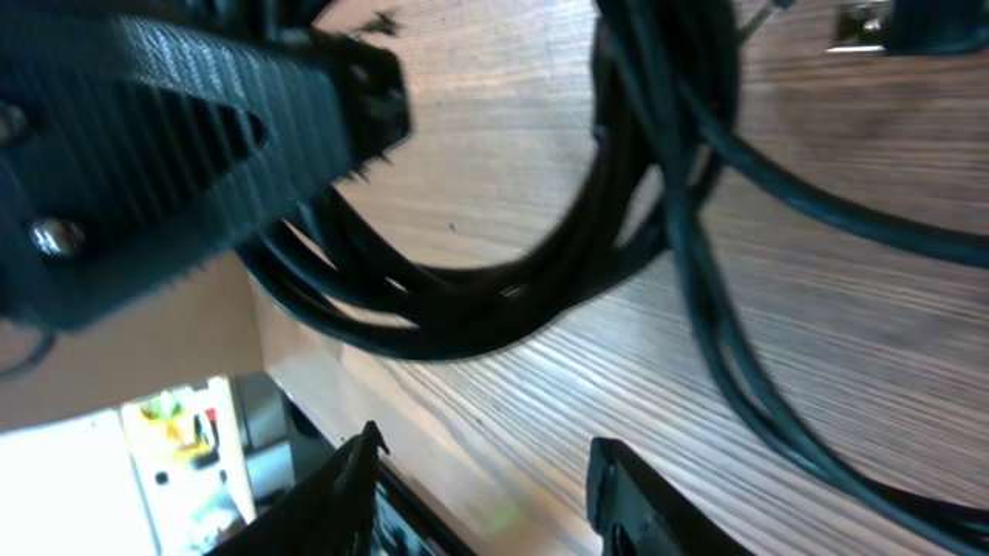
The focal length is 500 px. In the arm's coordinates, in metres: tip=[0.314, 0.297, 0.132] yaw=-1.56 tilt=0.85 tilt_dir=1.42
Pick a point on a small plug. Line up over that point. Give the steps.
Small plug: pixel (901, 28)
Spot straight below the gripper: (778, 295)
Gap right in the picture ≈ 0.020 m
Gap up in the picture ≈ 0.087 m
Picture right, in the arm's axes = (cos(yaw), sin(yaw)) = (cos(-1.56), sin(-1.56)) = (0.011, -1.000)
Picture up, in the arm's axes = (-sin(yaw), cos(yaw)) = (1.000, 0.011)
Move = gap right · picture right + gap up · picture up = 0.020 · (0.011, -1.000) + 0.087 · (1.000, 0.011) = (0.087, -0.019) m
Target = tip + move = (0.314, 0.297) + (0.087, -0.019) = (0.401, 0.278) m
Distance to move = √(0.087² + (-0.019)²) = 0.089 m
Already lined up (within 0.02 m)? 0.089 ≥ 0.02, so no
